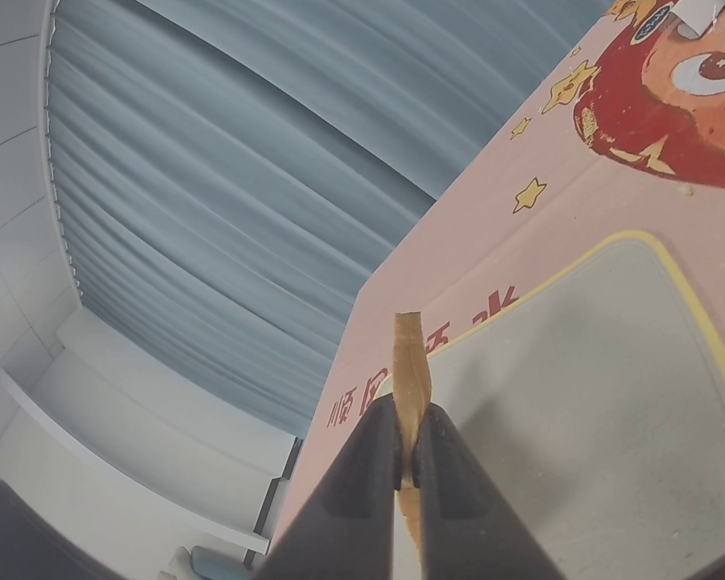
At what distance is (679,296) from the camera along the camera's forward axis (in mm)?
75

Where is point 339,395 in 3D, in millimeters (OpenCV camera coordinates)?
(-32, 142, 399)

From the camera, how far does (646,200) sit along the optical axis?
105 millimetres

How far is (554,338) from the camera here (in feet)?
0.426

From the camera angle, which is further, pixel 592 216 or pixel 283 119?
pixel 283 119

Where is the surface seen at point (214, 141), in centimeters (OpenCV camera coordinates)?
(-60.1, -56.2, 104.7)

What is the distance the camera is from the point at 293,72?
80.2cm

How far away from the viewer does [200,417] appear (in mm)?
2880

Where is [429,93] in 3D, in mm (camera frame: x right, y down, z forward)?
(188, -587, 763)

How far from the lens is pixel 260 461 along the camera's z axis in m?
2.932

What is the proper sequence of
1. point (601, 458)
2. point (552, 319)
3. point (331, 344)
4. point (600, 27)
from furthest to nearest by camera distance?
1. point (331, 344)
2. point (600, 27)
3. point (552, 319)
4. point (601, 458)

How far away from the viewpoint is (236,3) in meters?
0.687

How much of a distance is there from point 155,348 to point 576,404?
3.418 metres

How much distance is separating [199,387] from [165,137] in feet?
8.790

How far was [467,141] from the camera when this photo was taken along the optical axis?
807 millimetres

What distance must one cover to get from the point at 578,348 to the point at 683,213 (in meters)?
0.079

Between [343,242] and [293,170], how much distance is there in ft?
1.151

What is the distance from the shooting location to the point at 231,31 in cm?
74.5

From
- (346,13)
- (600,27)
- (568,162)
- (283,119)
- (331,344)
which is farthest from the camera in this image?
(331,344)

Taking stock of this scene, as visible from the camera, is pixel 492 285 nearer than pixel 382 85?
Yes

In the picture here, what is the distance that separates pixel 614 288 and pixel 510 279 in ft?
0.284

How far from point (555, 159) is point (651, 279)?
0.161m

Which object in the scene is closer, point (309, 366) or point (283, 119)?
point (283, 119)
